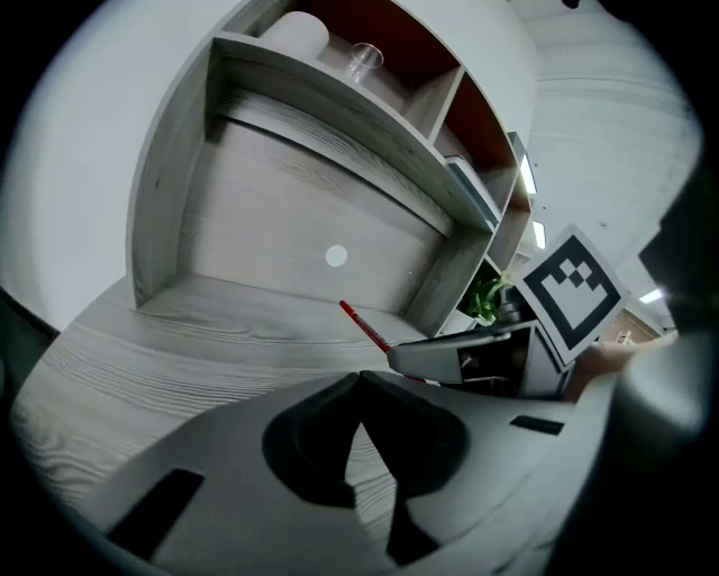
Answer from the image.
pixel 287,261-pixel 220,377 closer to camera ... pixel 220,377
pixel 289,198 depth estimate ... 10.6 inches
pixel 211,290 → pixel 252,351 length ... 5.7 inches
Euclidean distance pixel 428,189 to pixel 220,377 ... 18.1 inches
